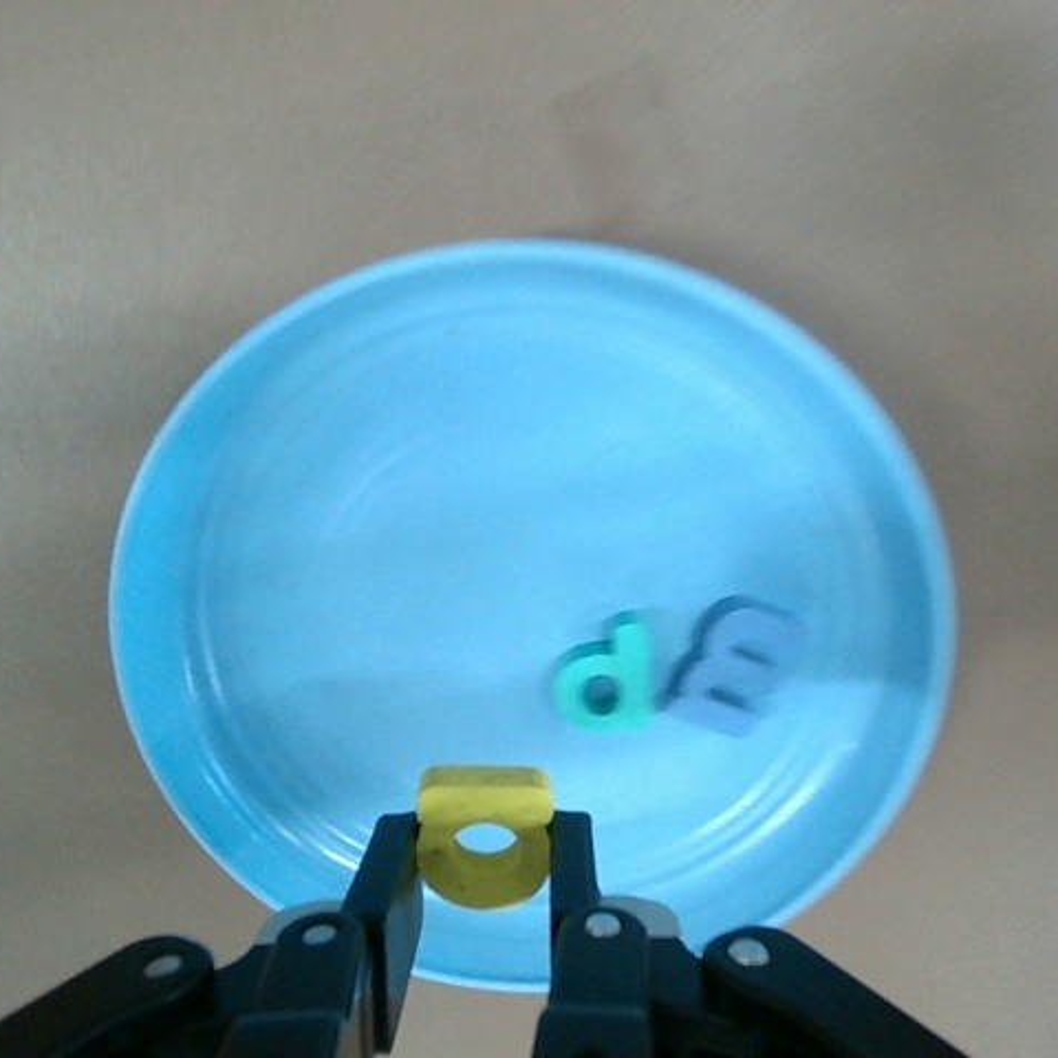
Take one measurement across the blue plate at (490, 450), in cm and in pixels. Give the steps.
Physical size ≈ 19.1 cm
Edge pixels: (117, 546), (953, 622)
Apparent size = √((953 - 117)² + (622 - 546)²) = 839 px
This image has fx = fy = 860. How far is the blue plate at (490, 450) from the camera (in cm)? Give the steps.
Distance from the camera = focal length × physical size / apparent size = 860 × 19.1 / 839 = 19.6 cm
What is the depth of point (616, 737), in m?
0.230
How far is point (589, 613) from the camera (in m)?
0.218
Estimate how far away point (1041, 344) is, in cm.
19.4
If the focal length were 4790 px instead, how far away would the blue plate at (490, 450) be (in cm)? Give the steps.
Distance from the camera = focal length × physical size / apparent size = 4790 × 19.1 / 839 = 109.0 cm
